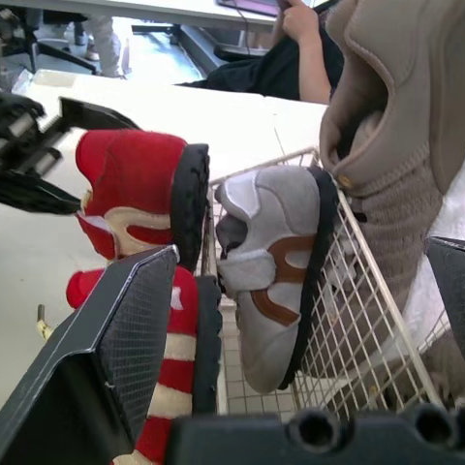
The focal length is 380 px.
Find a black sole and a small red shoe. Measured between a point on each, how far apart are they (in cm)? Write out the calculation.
Black sole: pixel (190, 188), depth ≈ 19.0 cm
Small red shoe: pixel (144, 202), depth ≈ 19.3 cm
Difference across the image ≈ 2.5 cm
Depth difference = 19.3 - 19.0 = 0.3 cm
Distance = sqrt(difference across the image^2 + depth difference^2) = sqrt(2.5^2 + 0.3^2) = 2.5 cm
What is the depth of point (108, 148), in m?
0.19
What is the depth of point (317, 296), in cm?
23.5
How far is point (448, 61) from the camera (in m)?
0.16
